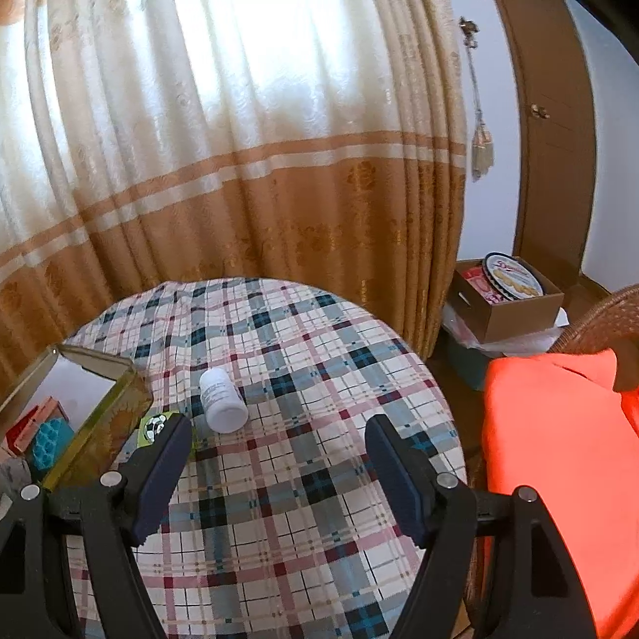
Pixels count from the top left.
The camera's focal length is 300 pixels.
Before I do anything, I need to know how wide the white bottle is. [meters]
Answer: 0.032m
Which one is less deep in the scene, the plaid cloth or the white bottle?
Answer: The plaid cloth
